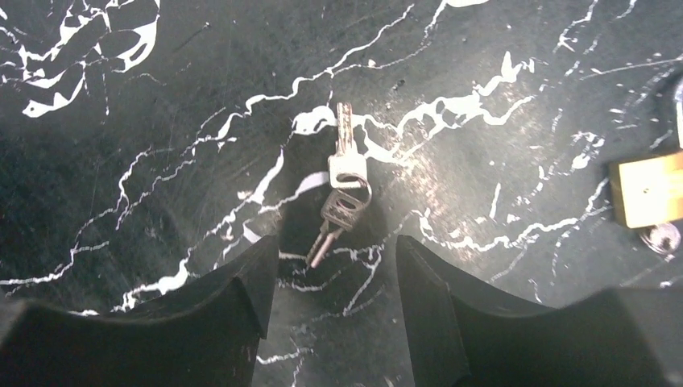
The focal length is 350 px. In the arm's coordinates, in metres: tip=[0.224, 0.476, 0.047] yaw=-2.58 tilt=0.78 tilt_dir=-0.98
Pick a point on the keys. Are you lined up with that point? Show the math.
Keys: pixel (348, 173)
Where the gripper would land if lowered vertically: (326, 227)
Error right in the image ≈ 0.011 m
Error up in the image ≈ 0.026 m
Image right, in the arm's axes = (cos(yaw), sin(yaw)) = (cos(-2.58), sin(-2.58)) = (-0.846, -0.533)
Image up, in the arm's axes = (-sin(yaw), cos(yaw)) = (0.533, -0.846)
Move = error right * image right + error up * image up = 0.011 * (-0.846, -0.533) + 0.026 * (0.533, -0.846) = (0.005, -0.028) m
Target = tip + move = (0.224, 0.476) + (0.005, -0.028) = (0.229, 0.448) m
Distance to move = sqrt(0.005^2 + (-0.028)^2) = 0.028 m
Lined up (within 0.02 m)? 0.028 >= 0.02, so no
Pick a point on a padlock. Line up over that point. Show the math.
Padlock: pixel (644, 189)
Where the gripper would land if lowered vertically: (326, 227)
Error right in the image ≈ 0.148 m
Error up in the image ≈ 0.019 m
Image right, in the arm's axes = (cos(yaw), sin(yaw)) = (cos(-2.58), sin(-2.58)) = (-0.846, -0.533)
Image up, in the arm's axes = (-sin(yaw), cos(yaw)) = (0.533, -0.846)
Move = error right * image right + error up * image up = 0.148 * (-0.846, -0.533) + 0.019 * (0.533, -0.846) = (-0.115, -0.095) m
Target = tip + move = (0.224, 0.476) + (-0.115, -0.095) = (0.109, 0.381) m
Distance to move = sqrt((-0.115)^2 + (-0.095)^2) = 0.149 m
Already lined up (within 0.02 m)? 0.149 >= 0.02, so no
